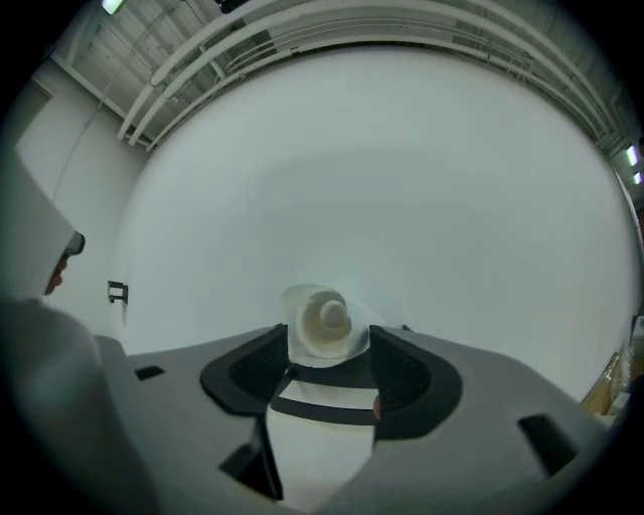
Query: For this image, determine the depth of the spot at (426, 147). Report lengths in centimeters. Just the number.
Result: 21.7
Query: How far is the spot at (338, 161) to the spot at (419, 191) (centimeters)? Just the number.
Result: 15.0
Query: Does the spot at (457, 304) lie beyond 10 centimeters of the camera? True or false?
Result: True.
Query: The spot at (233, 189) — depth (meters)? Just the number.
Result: 0.307
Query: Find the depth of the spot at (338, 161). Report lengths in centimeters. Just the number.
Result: 25.2
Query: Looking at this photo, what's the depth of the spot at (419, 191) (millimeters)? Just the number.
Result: 206
